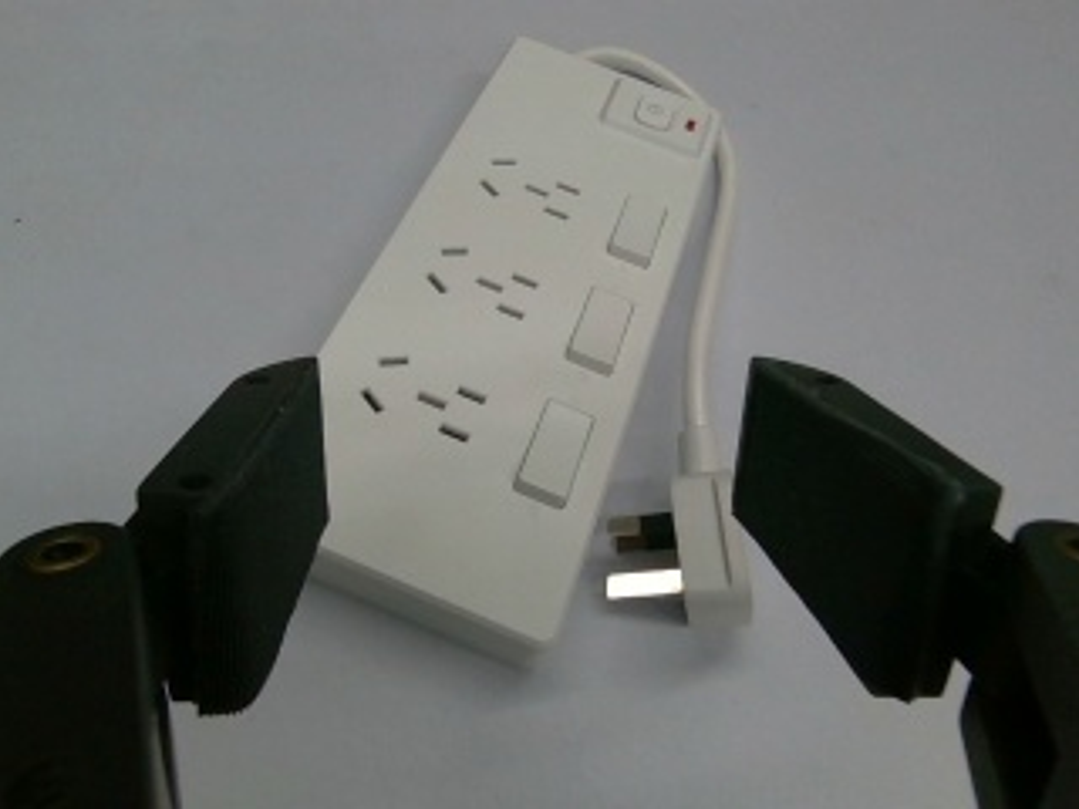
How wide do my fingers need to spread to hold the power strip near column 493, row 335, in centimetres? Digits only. 8.4
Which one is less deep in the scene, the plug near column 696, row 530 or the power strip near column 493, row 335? plug
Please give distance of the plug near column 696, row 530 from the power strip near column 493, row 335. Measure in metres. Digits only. 0.077
